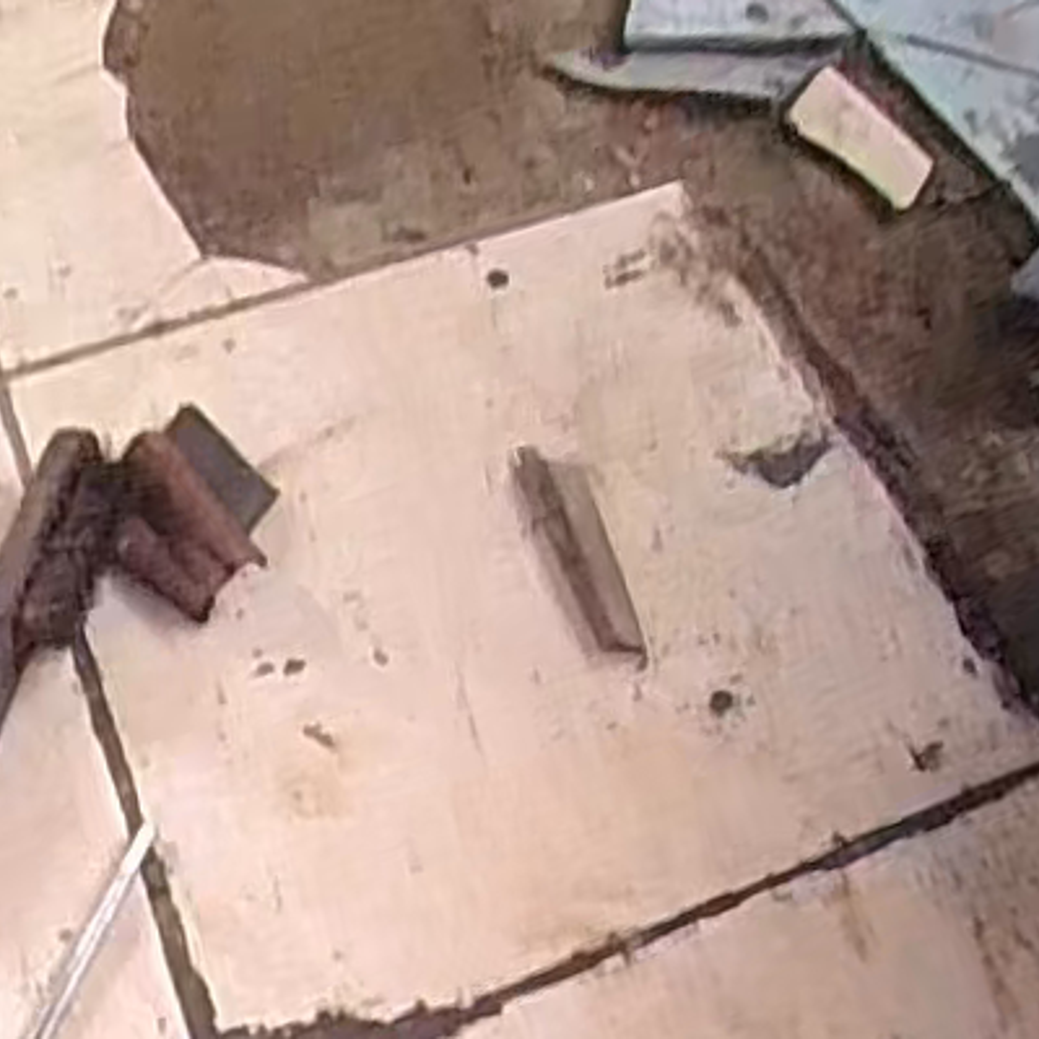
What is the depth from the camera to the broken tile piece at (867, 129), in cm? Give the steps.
Edge pixels: (799, 88), (923, 191)
Actual size across the line of sight ≈ 9.7 cm
Size in pixels = √((923 - 799)² + (191 - 88)²) = 161 px
Focal length ≈ 1500 px
Depth = focal length · actual size / size in pixels = 1500 · 9.7 / 161 = 90.4 cm
